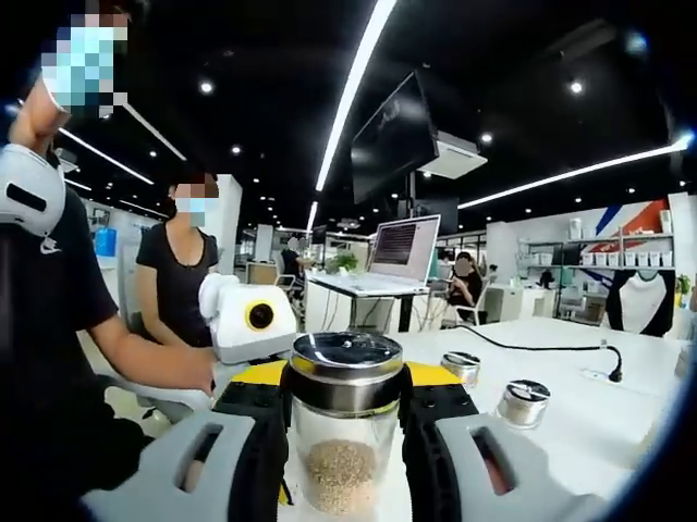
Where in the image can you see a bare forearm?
[153, 364]

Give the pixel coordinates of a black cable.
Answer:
(545, 348)

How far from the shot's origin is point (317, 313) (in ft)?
6.992

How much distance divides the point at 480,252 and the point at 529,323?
200.59 inches

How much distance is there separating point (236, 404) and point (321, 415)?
37 millimetres

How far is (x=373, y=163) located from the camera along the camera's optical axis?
88.7 centimetres

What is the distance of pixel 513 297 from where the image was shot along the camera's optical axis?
261.5cm

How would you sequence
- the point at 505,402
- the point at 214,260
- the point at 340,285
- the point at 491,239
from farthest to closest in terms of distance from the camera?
1. the point at 491,239
2. the point at 214,260
3. the point at 340,285
4. the point at 505,402

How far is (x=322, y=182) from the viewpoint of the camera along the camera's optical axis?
4.407 metres

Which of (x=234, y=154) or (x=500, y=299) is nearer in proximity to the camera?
(x=500, y=299)

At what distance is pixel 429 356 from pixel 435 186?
462.8cm

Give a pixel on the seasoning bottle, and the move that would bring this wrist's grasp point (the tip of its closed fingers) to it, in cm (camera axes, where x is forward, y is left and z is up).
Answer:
(345,435), offset (-4.9, 1.2, -2.0)

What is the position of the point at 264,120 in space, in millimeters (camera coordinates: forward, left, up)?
(2875, 1256, 2157)

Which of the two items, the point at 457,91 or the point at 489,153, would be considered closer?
the point at 457,91

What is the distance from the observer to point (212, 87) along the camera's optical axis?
1968 millimetres

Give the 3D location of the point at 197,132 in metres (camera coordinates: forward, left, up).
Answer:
(2.951, 2.621, 2.279)

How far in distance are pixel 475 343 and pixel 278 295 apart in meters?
0.533

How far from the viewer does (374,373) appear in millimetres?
81

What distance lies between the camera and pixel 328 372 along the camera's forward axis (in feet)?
0.266

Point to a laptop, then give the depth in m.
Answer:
(398, 252), 0.822 m

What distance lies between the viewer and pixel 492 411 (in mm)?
206
